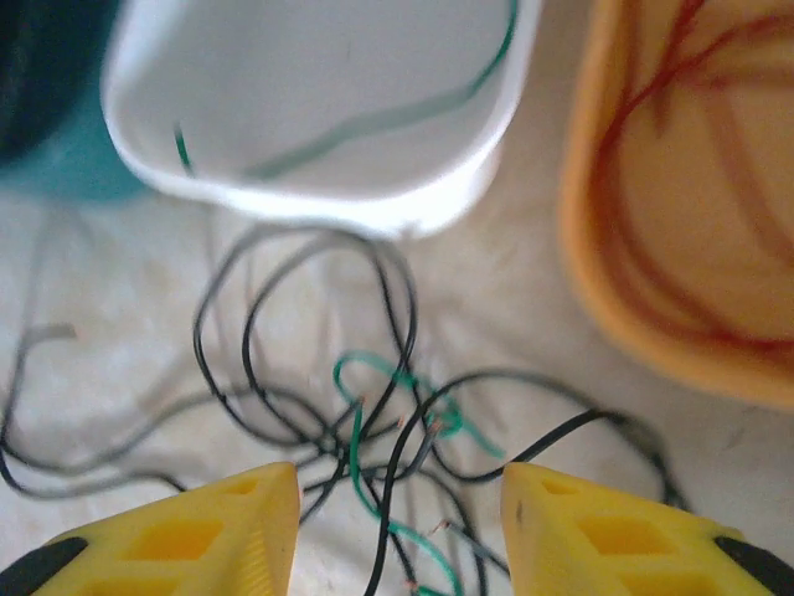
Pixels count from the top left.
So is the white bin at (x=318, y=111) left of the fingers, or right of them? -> My answer: left.
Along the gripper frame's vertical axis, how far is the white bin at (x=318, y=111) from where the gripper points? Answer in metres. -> You'd move 0.053 metres up.
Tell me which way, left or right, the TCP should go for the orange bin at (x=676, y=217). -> My answer: right.
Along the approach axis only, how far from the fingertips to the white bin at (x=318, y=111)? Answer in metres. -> 0.189 metres or so.
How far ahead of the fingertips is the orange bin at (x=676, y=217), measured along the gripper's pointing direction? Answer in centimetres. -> Still 11.5 centimetres.
